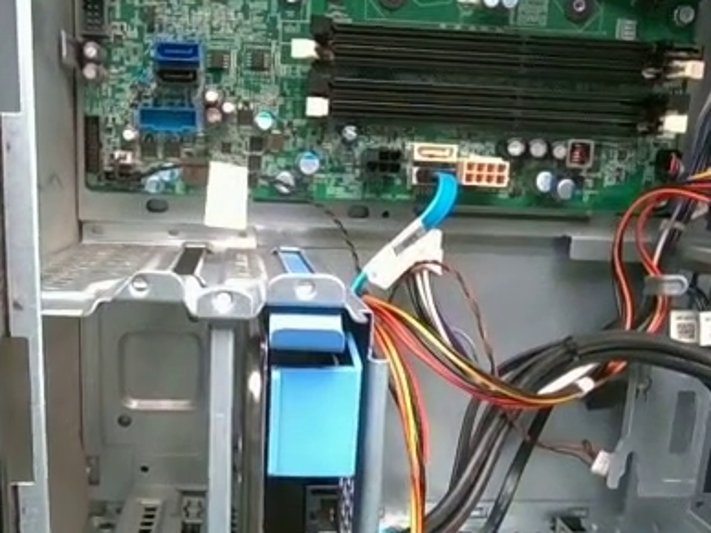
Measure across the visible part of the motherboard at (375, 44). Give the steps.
Physical span ≈ 24.2 cm
Edges: (81, 44), (691, 44)
Span in pixels = 691 - 81 = 610 px
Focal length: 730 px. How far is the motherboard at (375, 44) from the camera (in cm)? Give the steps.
Distance from the camera = focal length * physical span / span in pixels = 730 * 24.2 / 610 = 29.0 cm
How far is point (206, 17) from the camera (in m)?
0.278
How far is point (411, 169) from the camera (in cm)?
29.0
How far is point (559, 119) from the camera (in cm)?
29.2
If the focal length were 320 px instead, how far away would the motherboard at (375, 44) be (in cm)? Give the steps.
Distance from the camera = focal length * physical span / span in pixels = 320 * 24.2 / 610 = 12.7 cm
